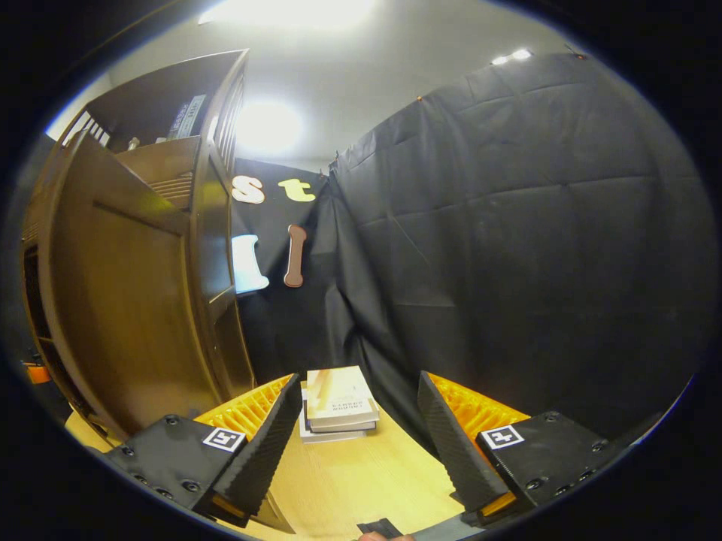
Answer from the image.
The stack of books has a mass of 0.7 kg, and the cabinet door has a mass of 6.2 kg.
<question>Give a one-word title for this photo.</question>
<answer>Gripper</answer>
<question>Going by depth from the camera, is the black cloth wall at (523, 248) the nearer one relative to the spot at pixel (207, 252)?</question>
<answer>no</answer>
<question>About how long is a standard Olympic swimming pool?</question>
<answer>A standard Olympic swimming pool is 50 metres long.</answer>
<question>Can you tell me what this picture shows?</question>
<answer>A fisheye view past two black and orange gripper fingers shows a stack of books on a light wooden surface, with a brown wooden cabinet on the left and black cloth hung behind.</answer>
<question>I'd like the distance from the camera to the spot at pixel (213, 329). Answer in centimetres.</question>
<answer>31.7 cm from the camera.</answer>
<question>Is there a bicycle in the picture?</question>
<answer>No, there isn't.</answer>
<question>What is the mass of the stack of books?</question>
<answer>0.7 kg</answer>
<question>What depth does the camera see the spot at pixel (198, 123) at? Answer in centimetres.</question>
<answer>About 35.6 cm.</answer>
